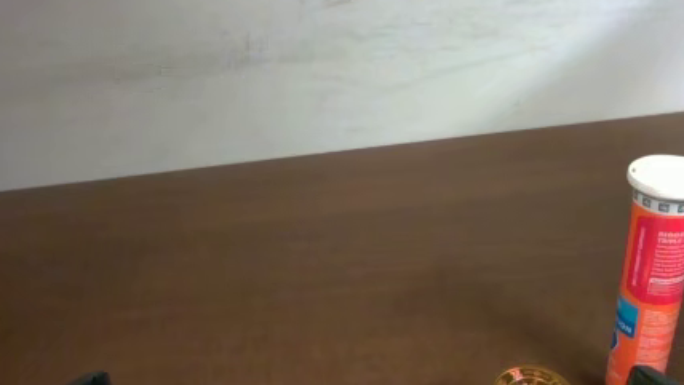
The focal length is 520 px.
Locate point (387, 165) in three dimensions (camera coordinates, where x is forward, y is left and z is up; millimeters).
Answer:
(587, -52, 30)

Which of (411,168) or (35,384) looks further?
(411,168)

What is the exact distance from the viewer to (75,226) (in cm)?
57.6

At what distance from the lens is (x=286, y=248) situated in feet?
1.523

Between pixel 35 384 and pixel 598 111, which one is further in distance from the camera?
pixel 598 111

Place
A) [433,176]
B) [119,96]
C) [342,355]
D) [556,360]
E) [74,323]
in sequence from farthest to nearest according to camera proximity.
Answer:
[119,96], [433,176], [74,323], [342,355], [556,360]

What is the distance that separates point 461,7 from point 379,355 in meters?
0.399

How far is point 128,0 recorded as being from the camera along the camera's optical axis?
1.934 feet

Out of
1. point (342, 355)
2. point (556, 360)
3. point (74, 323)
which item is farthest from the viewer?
point (74, 323)

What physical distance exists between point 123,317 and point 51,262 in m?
0.147

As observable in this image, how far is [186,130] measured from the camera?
0.654 meters

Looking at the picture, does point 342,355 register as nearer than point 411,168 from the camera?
Yes

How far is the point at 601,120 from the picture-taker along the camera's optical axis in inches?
23.72

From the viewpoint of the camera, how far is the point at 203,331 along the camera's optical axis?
38.2 centimetres

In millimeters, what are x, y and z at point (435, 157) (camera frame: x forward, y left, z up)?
(584, -106, 39)

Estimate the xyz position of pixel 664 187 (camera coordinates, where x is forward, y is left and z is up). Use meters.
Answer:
(0.206, -0.134, 0.002)

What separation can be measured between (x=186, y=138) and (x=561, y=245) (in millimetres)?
461

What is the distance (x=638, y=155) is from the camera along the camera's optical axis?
0.510 metres

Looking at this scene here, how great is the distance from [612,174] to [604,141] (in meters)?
0.081

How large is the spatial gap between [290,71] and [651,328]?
47.4 centimetres

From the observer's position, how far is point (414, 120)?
62.5 centimetres

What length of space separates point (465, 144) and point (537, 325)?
1.013ft

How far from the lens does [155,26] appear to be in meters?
0.599
